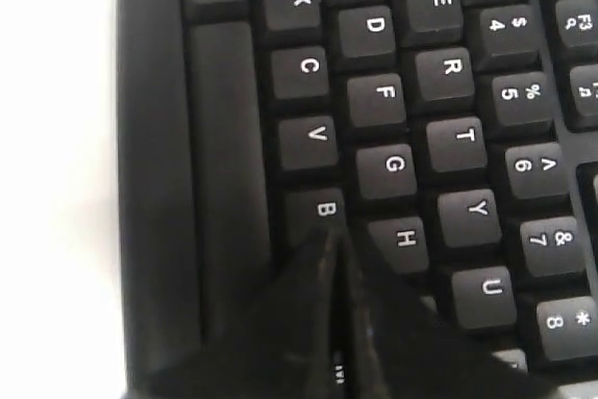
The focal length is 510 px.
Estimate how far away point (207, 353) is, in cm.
6.5
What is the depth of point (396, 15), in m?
0.14
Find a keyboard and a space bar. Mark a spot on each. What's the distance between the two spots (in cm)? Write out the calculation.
Keyboard: at (429, 84), depth ≈ 13.4 cm
Space bar: at (230, 184), depth ≈ 12.8 cm
Gap across the image ≈ 5.7 cm
Depth gap = 13.4 - 12.8 = 0.6 cm
Total distance = √(gap across the image² + depth gap²) = √(5.7² + 0.6²) = 5.7 cm
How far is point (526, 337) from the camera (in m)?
0.12
